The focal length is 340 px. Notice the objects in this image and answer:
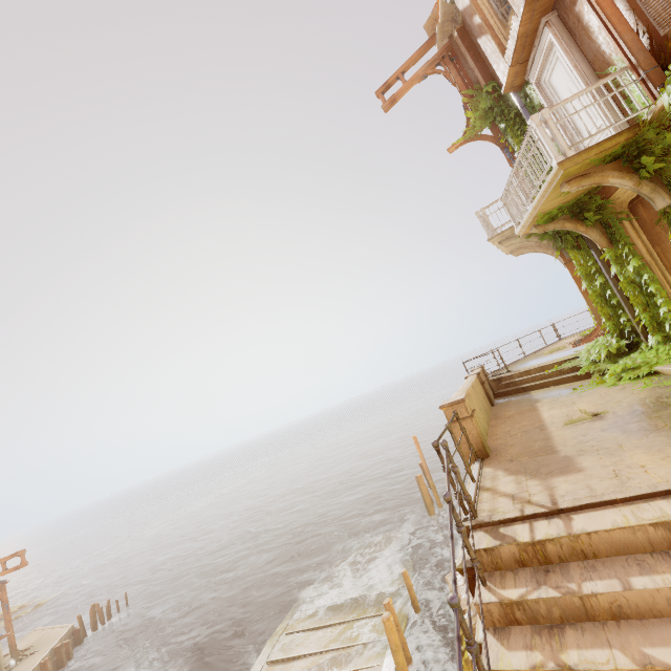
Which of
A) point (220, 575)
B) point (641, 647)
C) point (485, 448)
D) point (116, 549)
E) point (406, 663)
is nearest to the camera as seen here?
point (641, 647)

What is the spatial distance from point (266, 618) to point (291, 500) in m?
27.4

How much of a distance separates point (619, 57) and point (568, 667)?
31.0ft

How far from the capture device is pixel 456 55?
40.9 feet

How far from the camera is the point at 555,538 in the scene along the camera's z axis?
345cm

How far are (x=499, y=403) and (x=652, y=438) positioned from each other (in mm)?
6773

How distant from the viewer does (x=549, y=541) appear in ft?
11.4

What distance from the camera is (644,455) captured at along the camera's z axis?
4.23 metres

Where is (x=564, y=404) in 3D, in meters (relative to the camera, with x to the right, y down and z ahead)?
(5.45, 1.63, 7.98)

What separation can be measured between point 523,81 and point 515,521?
11.3 metres

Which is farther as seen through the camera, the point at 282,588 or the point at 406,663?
the point at 282,588

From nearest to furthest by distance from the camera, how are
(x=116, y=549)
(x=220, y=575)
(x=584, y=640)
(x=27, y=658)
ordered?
(x=584, y=640) → (x=27, y=658) → (x=220, y=575) → (x=116, y=549)

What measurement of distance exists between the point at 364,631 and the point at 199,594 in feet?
65.8

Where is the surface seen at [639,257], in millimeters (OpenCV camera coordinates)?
(7015, -1805, 7754)

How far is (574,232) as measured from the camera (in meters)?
9.66

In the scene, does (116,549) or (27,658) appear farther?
(116,549)

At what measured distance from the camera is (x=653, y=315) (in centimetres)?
800

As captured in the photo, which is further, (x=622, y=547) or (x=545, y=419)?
(x=545, y=419)

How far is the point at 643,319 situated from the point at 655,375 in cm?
167

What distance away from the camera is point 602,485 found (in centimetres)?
393

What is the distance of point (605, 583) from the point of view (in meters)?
2.97

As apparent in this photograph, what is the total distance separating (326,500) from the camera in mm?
40094

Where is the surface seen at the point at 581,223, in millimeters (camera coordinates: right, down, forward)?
(6263, -2845, 8547)
